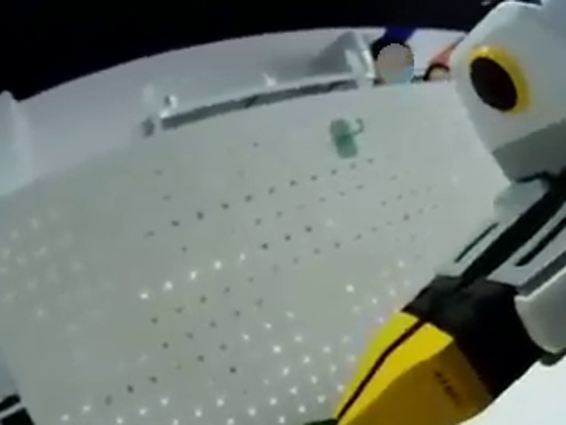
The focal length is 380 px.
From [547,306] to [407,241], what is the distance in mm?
379

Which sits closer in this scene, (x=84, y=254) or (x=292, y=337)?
(x=84, y=254)

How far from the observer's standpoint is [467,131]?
20.08 inches

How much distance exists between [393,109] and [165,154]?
280mm

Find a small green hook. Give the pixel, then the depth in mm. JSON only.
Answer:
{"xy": [346, 138], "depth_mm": 435}

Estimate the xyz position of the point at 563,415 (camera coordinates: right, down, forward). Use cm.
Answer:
(26.4, 18.2, 25.4)

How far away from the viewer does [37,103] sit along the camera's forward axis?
245.1 centimetres

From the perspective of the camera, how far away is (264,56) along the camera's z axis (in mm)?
3091

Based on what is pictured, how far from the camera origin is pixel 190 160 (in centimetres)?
37.0

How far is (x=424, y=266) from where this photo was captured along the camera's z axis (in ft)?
1.501

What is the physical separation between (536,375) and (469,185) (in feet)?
0.905

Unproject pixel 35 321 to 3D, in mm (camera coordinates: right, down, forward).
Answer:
(-238, 89, 299)

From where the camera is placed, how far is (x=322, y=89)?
2769 mm

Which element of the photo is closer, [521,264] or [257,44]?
[521,264]

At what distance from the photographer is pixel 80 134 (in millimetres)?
2553

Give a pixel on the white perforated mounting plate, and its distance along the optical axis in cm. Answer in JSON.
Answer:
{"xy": [194, 292], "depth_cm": 35.8}

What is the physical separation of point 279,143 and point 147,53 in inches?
111.10

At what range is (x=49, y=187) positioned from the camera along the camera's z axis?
12.52 inches

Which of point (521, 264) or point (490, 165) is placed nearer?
point (521, 264)
